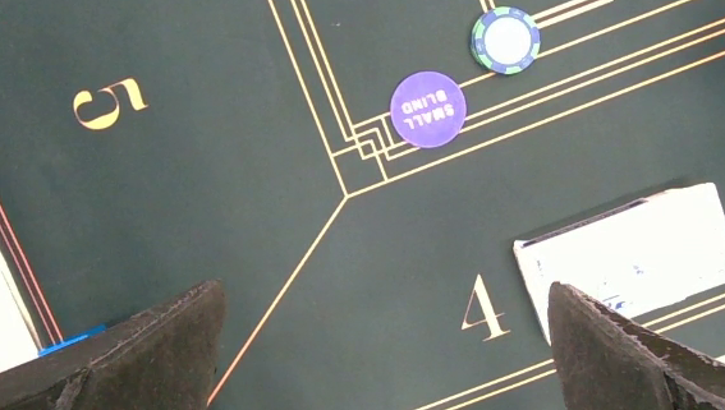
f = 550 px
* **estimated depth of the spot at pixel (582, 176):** 13.5 inches
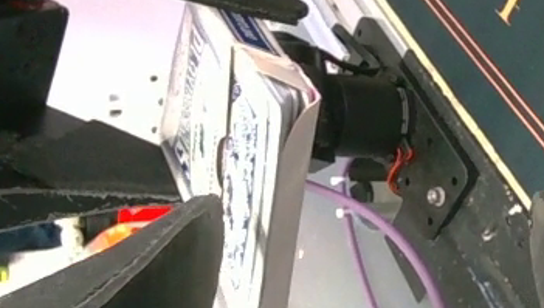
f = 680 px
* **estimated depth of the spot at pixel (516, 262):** 15.9 inches
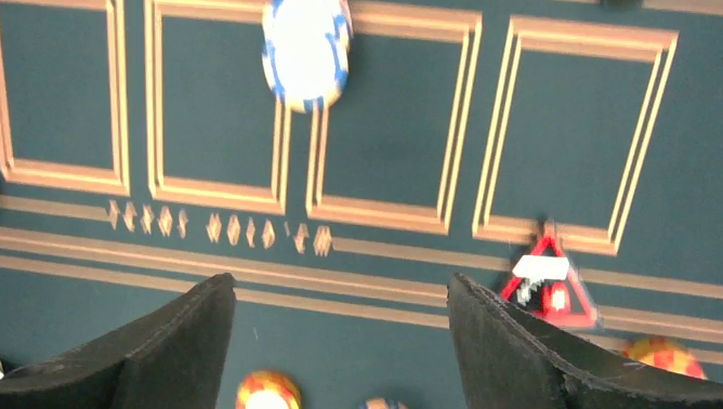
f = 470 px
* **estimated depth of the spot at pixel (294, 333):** 11.1 inches
